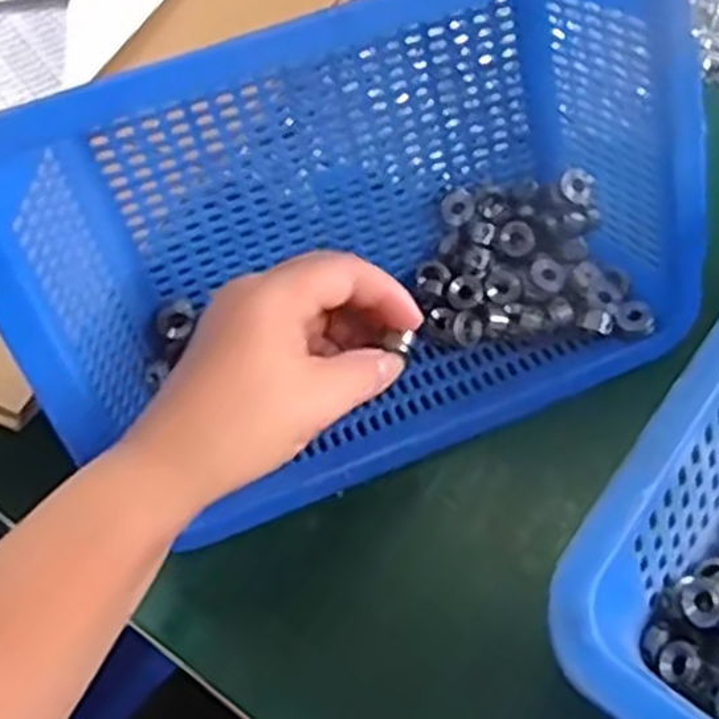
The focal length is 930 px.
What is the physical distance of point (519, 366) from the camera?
49.0 cm

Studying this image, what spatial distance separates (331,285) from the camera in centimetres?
38.9

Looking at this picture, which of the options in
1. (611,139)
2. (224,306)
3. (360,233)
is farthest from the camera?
(360,233)

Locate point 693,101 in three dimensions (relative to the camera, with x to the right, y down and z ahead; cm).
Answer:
(15.2, -11.8, 40.2)

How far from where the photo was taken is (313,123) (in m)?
0.465

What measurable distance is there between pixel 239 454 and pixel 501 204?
0.223 meters

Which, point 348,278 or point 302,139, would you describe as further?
point 302,139

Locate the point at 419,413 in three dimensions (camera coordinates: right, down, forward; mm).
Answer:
(32, 27, 484)

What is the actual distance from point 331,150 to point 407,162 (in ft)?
0.140

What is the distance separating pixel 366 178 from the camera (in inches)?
19.29

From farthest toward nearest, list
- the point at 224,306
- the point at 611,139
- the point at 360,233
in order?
the point at 360,233
the point at 611,139
the point at 224,306

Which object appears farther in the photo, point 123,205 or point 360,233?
point 360,233

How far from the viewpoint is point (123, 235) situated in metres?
0.472

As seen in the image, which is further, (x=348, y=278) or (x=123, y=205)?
(x=123, y=205)

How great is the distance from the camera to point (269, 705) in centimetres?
43.6

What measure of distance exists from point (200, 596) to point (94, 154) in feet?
0.699

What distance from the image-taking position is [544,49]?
17.81 inches

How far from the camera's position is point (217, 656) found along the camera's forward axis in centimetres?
44.4

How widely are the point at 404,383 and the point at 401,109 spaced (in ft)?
0.474

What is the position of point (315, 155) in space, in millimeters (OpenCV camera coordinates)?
(-22, -106, 476)

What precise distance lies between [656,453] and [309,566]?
184 mm

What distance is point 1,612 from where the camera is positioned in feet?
1.217

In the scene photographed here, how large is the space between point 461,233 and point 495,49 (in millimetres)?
103
